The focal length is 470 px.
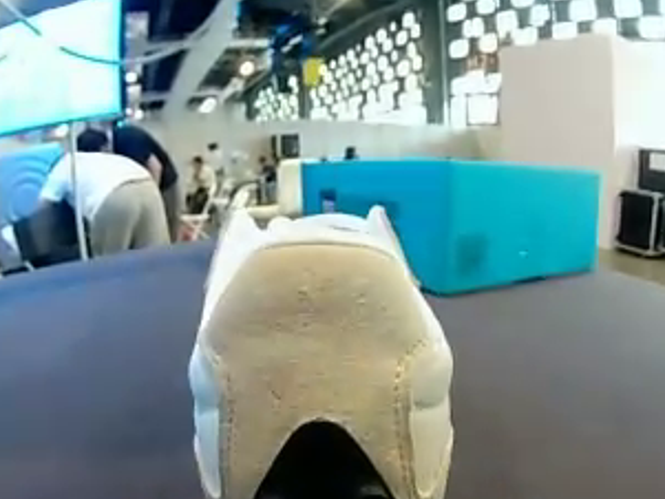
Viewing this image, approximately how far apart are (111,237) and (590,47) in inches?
211.64

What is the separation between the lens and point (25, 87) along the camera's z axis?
1.414 meters

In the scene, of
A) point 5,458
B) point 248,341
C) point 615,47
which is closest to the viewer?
point 248,341

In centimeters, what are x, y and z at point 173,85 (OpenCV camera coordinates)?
(-231.4, -255.6, 640.7)

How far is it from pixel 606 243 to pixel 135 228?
505.3 centimetres

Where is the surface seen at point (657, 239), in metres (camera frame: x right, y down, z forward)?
(3.893, -0.338, 4.660)

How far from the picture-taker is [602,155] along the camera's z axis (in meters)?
4.778

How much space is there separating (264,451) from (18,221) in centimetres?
270.6

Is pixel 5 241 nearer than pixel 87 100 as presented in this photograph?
No

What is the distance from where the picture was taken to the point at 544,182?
515 millimetres

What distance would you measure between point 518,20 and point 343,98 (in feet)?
9.642

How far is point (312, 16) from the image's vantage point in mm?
628

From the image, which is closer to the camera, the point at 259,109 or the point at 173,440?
the point at 173,440

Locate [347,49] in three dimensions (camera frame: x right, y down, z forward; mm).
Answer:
(243, -3218, 6948)

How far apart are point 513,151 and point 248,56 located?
412.4 centimetres

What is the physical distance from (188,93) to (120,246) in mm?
4784

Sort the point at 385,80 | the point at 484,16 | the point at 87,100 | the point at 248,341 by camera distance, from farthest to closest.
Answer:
1. the point at 385,80
2. the point at 484,16
3. the point at 87,100
4. the point at 248,341

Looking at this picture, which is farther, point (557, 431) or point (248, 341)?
point (557, 431)

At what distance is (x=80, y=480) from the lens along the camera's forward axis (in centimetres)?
18.6

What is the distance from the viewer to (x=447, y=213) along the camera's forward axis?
1.510 feet

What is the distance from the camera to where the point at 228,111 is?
6630 millimetres

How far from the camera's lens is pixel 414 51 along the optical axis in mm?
6328

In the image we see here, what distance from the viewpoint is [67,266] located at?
2.568 ft
